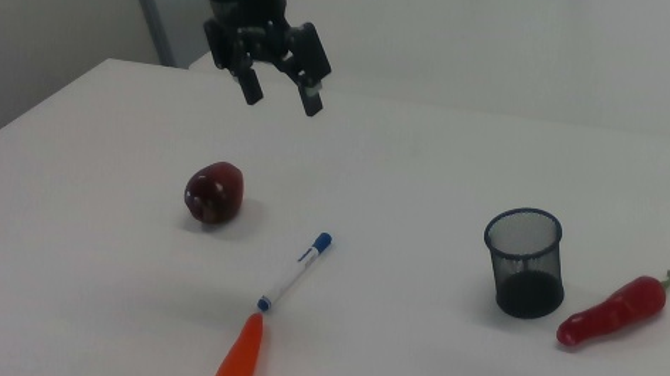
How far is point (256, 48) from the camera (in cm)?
90.7
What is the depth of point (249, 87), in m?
0.979
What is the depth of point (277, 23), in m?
0.890
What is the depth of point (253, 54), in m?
0.930
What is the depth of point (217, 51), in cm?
96.0
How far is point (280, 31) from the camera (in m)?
0.891
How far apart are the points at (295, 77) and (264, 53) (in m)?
0.041
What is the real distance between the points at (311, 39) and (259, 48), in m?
0.060
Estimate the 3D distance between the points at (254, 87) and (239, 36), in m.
0.079
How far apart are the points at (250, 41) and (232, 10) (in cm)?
5.7
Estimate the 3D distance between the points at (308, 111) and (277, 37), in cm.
8.8
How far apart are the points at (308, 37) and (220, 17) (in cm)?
9.2
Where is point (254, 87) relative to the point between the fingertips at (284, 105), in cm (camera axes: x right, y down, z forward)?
-3.7, -2.2, 1.7
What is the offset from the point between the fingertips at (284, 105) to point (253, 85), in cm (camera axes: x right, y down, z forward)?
-3.8, -2.3, 1.5
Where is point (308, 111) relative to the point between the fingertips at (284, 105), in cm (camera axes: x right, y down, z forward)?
3.3, 0.8, -3.7
